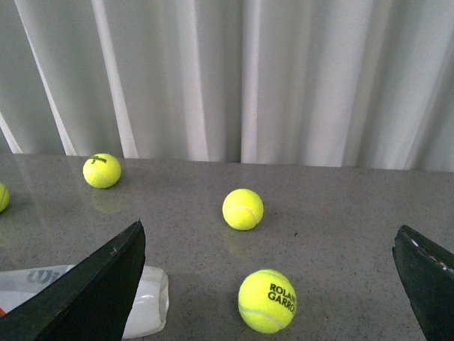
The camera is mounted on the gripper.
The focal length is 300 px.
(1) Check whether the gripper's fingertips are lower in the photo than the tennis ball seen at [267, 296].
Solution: No.
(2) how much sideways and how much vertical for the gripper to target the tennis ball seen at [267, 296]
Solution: Right by 2.1 cm / down by 21.6 cm.
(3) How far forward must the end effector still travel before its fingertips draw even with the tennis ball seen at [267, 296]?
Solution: Approximately 13.2 cm.
